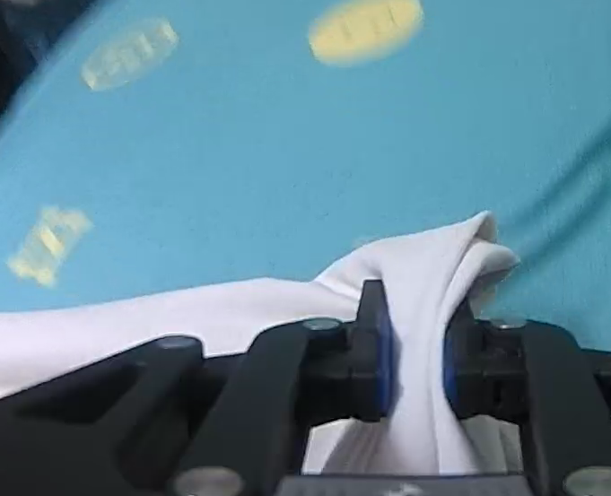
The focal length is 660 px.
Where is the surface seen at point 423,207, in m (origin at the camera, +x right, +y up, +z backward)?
(0.047, 0.016, -0.265)

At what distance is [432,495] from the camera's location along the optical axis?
0.195 feet

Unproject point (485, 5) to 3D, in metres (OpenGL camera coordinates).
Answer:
(0.100, 0.135, -0.347)

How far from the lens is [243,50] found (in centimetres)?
41.5

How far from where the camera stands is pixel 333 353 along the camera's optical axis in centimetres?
9.9

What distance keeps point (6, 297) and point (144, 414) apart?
0.30 metres

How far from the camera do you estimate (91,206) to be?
361 millimetres

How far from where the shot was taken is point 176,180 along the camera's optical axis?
346 mm

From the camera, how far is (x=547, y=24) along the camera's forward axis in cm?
31.6

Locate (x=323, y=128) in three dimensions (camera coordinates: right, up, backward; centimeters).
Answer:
(0.9, 5.9, -32.7)

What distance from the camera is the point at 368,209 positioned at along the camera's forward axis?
0.28 m

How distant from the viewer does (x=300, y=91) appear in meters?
0.36

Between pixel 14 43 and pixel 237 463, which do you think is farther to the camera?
pixel 14 43

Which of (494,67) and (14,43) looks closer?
(494,67)

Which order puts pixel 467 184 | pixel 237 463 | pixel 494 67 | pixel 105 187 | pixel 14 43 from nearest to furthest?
pixel 237 463 → pixel 467 184 → pixel 494 67 → pixel 105 187 → pixel 14 43

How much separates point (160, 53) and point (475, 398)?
0.42 meters

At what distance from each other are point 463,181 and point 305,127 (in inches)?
3.90

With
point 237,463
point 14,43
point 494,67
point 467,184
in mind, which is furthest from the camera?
point 14,43

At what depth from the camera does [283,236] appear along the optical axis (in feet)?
0.94

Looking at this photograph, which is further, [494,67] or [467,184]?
[494,67]

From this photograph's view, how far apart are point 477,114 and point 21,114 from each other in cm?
38.0

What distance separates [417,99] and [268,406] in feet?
0.85

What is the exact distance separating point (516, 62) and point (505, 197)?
9.4cm
